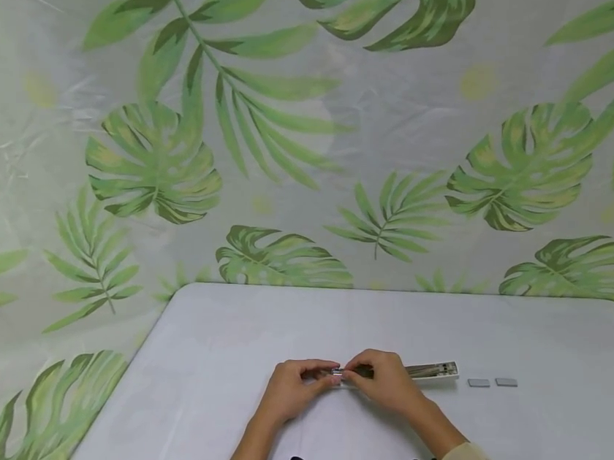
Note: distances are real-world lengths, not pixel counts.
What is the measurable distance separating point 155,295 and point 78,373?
23.4cm

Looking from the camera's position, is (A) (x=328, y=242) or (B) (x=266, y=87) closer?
(B) (x=266, y=87)

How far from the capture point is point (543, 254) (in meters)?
0.658

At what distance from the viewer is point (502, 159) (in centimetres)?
55.0

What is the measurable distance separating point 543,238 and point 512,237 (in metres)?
0.056

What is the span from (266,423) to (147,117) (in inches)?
20.91

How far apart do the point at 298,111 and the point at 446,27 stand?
0.230m

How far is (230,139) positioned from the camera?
1.962ft

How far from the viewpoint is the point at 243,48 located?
503 millimetres

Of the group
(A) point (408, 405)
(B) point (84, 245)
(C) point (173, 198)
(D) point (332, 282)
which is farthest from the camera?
(D) point (332, 282)

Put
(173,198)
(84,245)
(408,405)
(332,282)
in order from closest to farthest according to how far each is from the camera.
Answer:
(408,405) → (84,245) → (173,198) → (332,282)

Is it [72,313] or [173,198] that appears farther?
[173,198]

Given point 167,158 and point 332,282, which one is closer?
point 167,158

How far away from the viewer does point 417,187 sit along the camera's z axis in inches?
23.03

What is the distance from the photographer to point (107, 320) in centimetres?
61.0

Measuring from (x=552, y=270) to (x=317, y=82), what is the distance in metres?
0.614

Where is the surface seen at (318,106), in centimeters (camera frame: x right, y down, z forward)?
(1.7, -20.2, 51.7)

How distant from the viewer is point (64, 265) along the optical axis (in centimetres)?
51.8

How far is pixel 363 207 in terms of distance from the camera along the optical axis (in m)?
0.627

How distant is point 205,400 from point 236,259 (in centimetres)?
30.1

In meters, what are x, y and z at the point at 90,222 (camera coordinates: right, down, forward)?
(-0.334, -0.014, 0.579)

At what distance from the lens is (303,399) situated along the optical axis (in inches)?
22.20

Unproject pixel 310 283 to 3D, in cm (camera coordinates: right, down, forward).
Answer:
(0.9, 13.5, 80.4)
